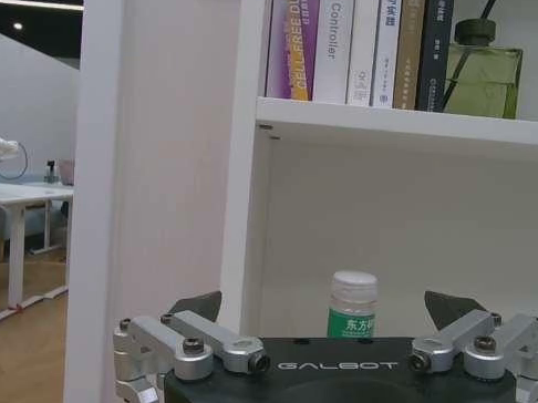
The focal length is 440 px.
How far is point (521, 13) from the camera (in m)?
0.568
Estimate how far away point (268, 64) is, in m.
0.395
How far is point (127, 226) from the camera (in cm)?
59.5
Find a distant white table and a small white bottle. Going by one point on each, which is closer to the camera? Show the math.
Distant white table: pixel (1, 198), depth ≈ 254.9 cm
Small white bottle: pixel (351, 306), depth ≈ 36.7 cm
Depths: 36.7 < 254.9
Closer to the camera: small white bottle
